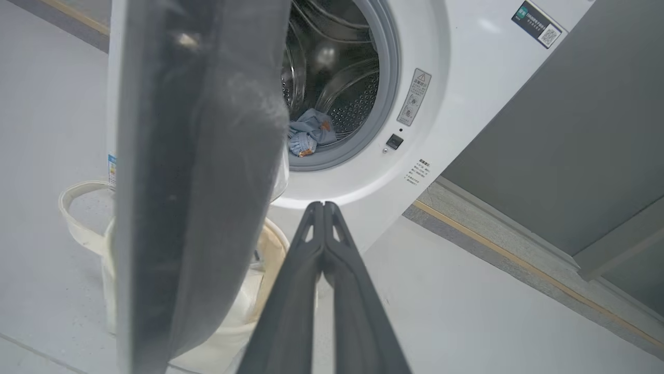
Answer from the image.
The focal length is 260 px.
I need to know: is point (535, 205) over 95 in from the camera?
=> no
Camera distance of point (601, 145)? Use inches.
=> roughly 49.9 in
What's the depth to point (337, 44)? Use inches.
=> roughly 26.4 in
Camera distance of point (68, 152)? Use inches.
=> roughly 25.2 in
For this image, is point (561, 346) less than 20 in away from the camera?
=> no
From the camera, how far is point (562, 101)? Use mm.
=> roughly 1192 mm
